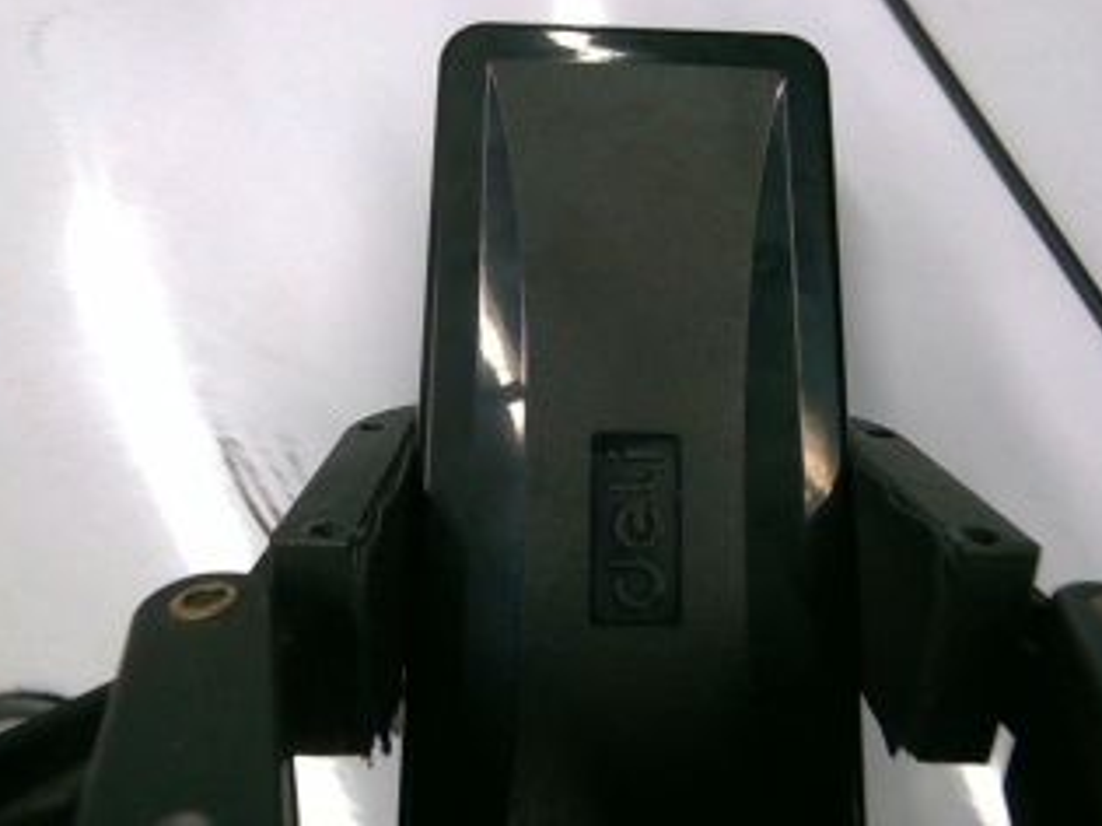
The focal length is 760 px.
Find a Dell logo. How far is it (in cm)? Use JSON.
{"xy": [634, 526], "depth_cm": 7.6}
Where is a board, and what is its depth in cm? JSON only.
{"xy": [148, 302], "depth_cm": 11.8}
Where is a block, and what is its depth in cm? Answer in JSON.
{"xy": [638, 302], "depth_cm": 8.0}
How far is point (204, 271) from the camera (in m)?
0.119
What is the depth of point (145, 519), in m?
0.111
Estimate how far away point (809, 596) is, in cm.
7.5
